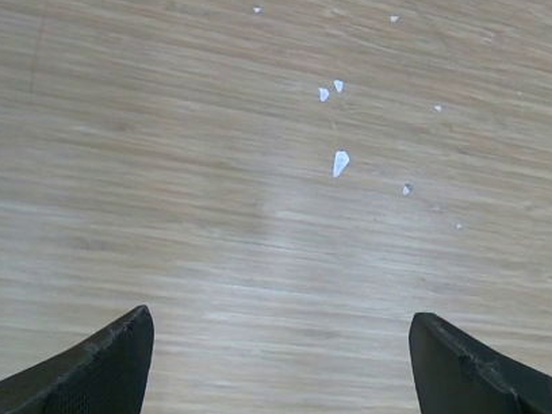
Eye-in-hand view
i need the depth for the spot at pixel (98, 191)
12.0 in.
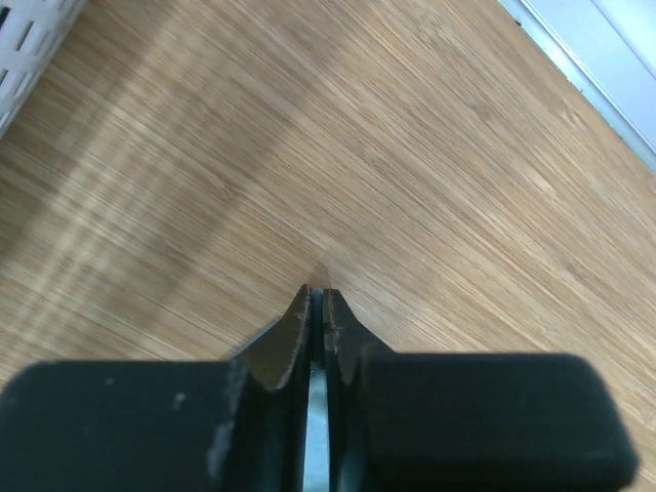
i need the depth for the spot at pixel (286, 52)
5.2 in.
